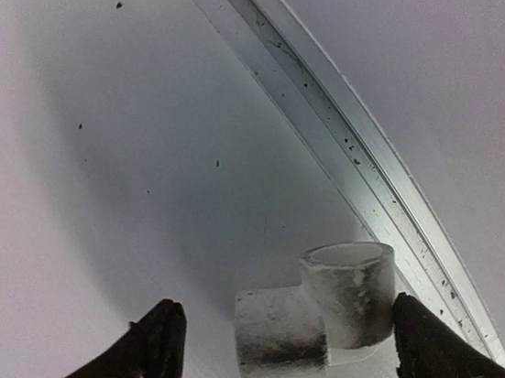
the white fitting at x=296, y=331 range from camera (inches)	3.7
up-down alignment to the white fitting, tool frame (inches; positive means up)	-0.2
